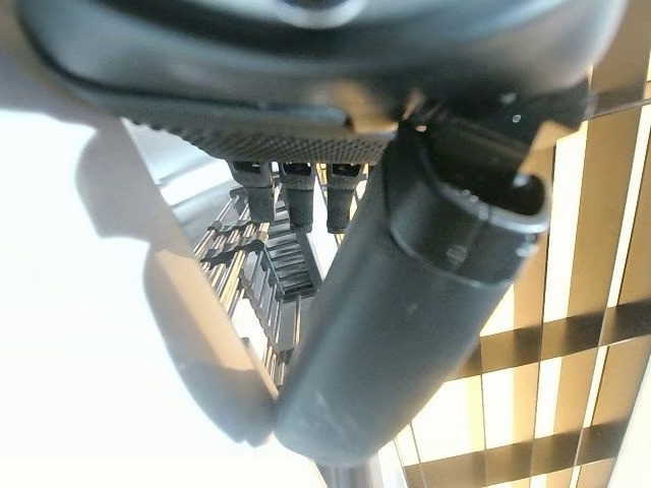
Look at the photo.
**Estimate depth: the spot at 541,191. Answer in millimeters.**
57

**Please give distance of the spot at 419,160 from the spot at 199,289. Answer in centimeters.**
7.1

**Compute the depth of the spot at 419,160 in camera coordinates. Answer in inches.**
2.2

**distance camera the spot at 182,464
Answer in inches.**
3.3

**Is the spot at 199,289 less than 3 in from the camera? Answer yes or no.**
no

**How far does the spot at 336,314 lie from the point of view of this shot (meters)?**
0.067

